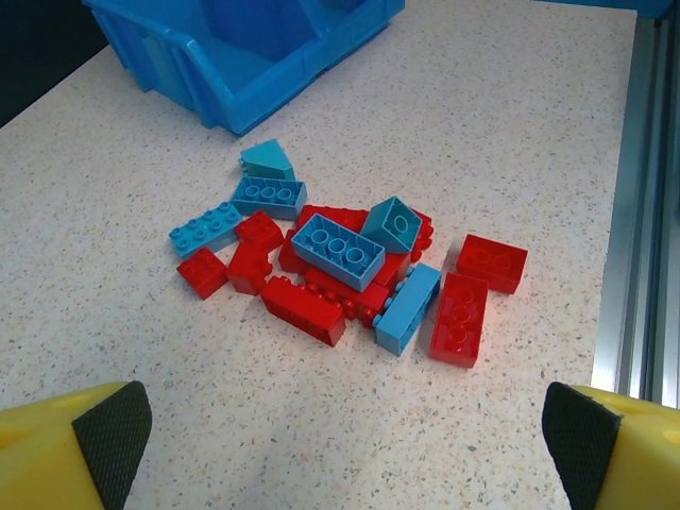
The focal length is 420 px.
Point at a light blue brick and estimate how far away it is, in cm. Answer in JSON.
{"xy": [210, 231], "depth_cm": 36.9}
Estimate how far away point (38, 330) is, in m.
0.35
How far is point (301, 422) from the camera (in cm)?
28.7
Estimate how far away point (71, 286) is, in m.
0.37
